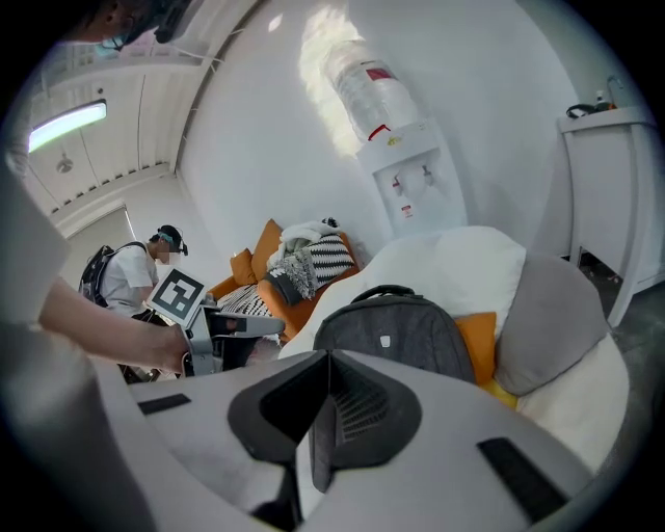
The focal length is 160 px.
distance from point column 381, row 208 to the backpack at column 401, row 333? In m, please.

0.443

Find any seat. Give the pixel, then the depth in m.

column 457, row 260, 0.335 m

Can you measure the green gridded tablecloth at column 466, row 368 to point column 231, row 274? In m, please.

no green gridded tablecloth in view

